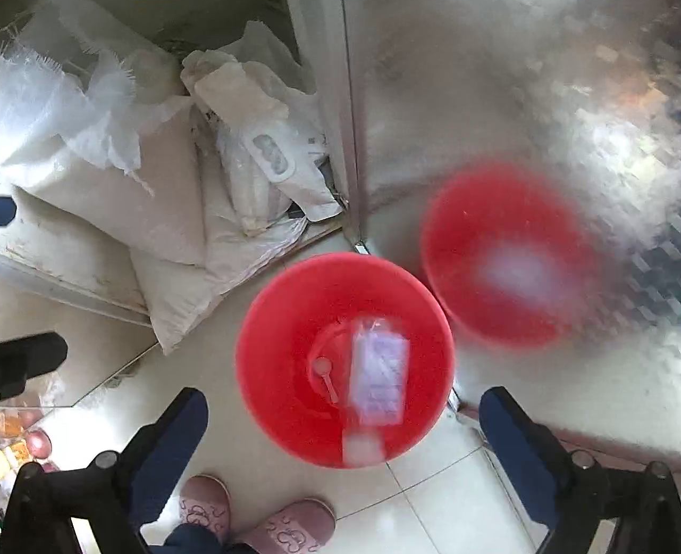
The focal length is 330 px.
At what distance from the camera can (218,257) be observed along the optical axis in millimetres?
496

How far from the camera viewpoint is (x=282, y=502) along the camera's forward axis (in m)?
0.522

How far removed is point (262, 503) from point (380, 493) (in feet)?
0.788

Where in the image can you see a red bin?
[284, 316]

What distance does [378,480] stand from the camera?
1.703 feet

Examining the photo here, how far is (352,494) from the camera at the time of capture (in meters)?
0.517

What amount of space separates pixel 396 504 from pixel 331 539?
0.155 m

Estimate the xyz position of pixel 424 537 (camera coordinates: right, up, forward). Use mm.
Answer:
(162, -502, 466)

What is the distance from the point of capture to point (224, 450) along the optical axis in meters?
0.565

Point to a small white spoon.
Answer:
[327, 378]

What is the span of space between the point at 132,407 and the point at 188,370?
198 mm

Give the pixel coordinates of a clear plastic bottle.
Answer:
[378, 378]

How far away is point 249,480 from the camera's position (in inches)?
21.38

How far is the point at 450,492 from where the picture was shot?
1.611 feet

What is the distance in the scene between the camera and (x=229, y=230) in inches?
19.37

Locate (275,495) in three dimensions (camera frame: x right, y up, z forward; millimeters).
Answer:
(-131, -427, 529)

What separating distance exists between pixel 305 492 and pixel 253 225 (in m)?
0.500
